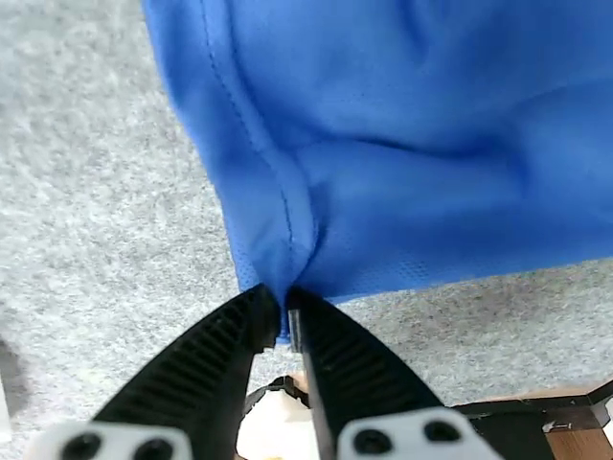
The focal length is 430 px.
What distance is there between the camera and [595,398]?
26.2cm

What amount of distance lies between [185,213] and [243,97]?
2.11 inches

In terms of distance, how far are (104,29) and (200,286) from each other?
0.105 meters

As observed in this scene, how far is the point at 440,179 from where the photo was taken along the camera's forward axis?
14.2 centimetres

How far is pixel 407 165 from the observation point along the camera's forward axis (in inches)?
5.50

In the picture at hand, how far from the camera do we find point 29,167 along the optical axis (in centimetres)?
14.6

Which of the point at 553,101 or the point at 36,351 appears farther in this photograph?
the point at 36,351

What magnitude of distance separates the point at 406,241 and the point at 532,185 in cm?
4.5

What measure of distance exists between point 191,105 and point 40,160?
0.059 m

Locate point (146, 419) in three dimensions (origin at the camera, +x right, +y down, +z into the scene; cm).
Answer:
(-2.7, 3.6, 8.1)

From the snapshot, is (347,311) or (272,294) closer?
(272,294)

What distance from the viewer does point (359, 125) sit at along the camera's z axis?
134 mm

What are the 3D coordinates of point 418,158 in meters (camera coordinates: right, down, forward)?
(0.039, -0.021, 0.140)

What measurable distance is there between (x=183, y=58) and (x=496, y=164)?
0.333 feet

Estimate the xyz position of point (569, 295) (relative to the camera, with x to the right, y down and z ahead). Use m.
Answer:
(0.124, 0.032, 0.197)

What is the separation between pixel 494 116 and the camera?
0.438 feet

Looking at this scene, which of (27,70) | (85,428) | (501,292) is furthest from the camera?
(501,292)

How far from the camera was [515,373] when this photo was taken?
239mm

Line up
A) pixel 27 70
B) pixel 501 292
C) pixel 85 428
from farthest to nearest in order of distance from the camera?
1. pixel 501 292
2. pixel 27 70
3. pixel 85 428

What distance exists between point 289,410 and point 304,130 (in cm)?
16.5

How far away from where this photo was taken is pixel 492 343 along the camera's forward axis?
219 mm

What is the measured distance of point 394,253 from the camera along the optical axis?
5.99 inches

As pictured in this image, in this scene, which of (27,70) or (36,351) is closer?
(27,70)
